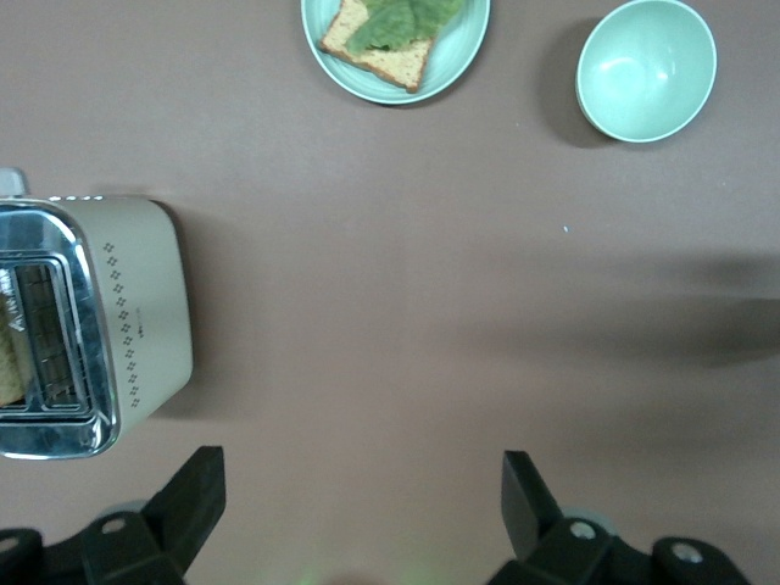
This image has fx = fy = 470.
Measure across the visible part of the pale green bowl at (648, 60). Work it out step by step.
Physical size ~ 13.1 cm
Edges: (577, 71), (714, 71)
Size in pixels = 714 - 577 = 137 px
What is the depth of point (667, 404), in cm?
59.6
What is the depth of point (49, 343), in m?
0.44
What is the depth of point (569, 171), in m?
0.54
